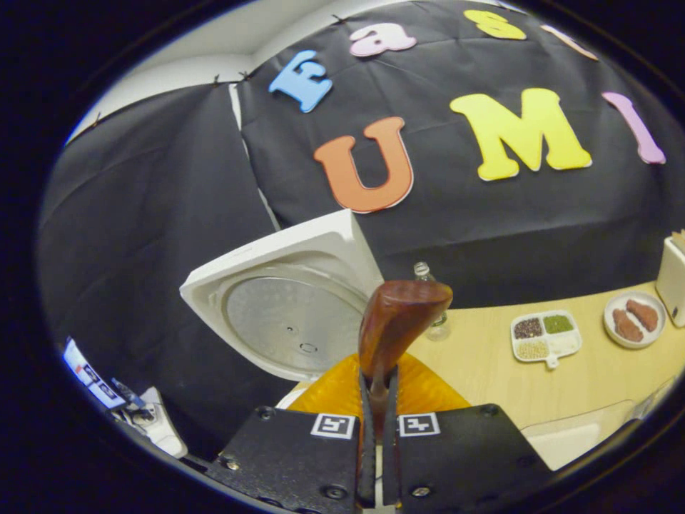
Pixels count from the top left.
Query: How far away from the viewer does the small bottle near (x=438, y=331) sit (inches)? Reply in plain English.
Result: The small bottle near (x=438, y=331) has a depth from the camera of 19.1 in.
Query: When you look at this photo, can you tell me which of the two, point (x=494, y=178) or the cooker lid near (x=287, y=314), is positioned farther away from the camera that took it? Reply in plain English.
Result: Of the pair point (x=494, y=178) and the cooker lid near (x=287, y=314), the one farther out is point (x=494, y=178).
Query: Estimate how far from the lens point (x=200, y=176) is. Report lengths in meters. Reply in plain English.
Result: The range from the camera to point (x=200, y=176) is 0.733 m.
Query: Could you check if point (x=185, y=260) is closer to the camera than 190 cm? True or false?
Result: True
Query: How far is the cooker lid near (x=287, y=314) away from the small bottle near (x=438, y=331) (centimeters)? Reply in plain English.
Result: The distance separating the cooker lid near (x=287, y=314) and the small bottle near (x=438, y=331) is roughly 41.7 cm.
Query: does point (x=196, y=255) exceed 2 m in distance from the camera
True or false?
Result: False
